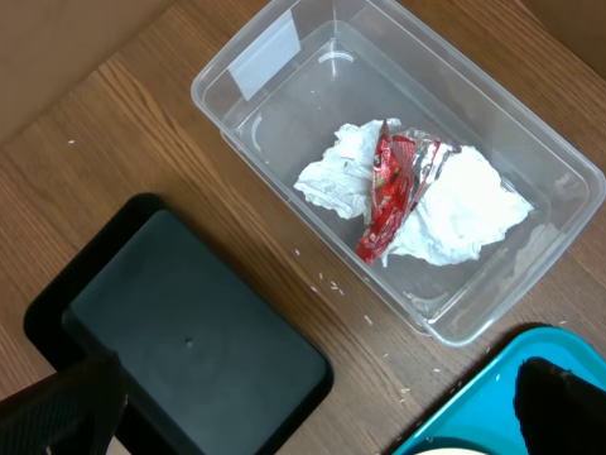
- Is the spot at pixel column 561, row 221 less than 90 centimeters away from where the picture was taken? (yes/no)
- yes
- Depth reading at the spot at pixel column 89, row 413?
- 8.4 centimeters
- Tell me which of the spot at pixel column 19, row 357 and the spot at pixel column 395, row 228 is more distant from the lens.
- the spot at pixel column 19, row 357
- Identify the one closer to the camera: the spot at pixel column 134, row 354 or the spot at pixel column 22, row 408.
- the spot at pixel column 22, row 408
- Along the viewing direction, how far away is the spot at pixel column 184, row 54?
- 48.5 centimeters
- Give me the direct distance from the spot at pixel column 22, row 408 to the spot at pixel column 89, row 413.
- 1.9 centimeters
